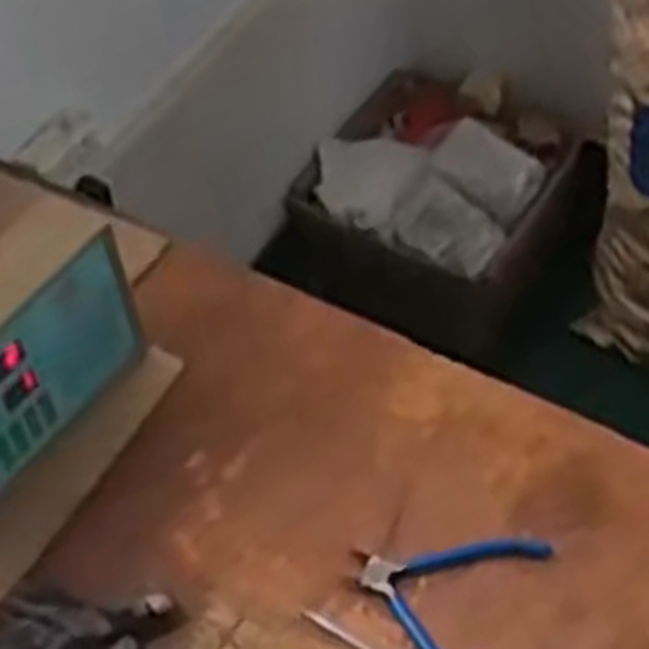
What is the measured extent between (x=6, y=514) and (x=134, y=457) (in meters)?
0.102

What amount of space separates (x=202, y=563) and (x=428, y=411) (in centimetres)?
21.0

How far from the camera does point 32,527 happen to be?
0.982 metres

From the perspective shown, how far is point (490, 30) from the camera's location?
1.777 m

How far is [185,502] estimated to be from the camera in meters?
1.009

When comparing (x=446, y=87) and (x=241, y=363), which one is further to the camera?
(x=446, y=87)

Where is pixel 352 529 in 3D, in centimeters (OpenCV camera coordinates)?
(2.0, 15.1, 97.1)

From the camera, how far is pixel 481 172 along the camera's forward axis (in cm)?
173.1

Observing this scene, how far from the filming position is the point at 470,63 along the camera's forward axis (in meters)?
1.808

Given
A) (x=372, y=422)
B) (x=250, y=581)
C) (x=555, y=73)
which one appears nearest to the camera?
(x=250, y=581)

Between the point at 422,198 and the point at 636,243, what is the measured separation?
0.294 meters

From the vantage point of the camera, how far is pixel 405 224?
177.1cm

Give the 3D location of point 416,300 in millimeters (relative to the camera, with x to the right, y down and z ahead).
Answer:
(120, -31, 1724)

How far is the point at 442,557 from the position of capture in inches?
37.09

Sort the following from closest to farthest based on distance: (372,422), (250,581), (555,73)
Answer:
1. (250,581)
2. (372,422)
3. (555,73)

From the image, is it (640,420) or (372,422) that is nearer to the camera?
(372,422)

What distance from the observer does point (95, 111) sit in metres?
1.330

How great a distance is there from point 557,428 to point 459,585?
0.150 meters

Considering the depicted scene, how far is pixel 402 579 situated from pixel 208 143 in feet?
3.581

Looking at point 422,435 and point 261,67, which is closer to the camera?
point 422,435

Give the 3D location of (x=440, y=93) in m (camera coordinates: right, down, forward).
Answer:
(0.162, -0.320, 1.855)

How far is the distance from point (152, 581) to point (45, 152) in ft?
1.662

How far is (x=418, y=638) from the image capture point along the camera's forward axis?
0.909 meters
